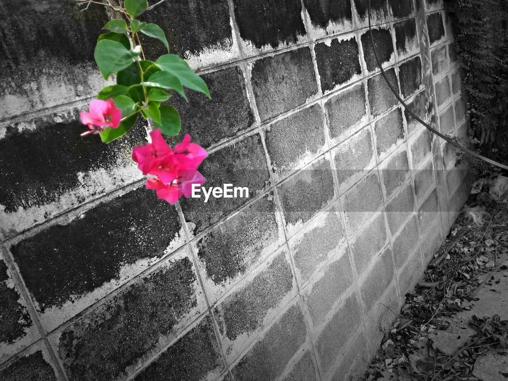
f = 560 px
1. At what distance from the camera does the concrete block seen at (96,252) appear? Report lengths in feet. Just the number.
4.0
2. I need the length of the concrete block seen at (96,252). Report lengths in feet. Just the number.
1.2
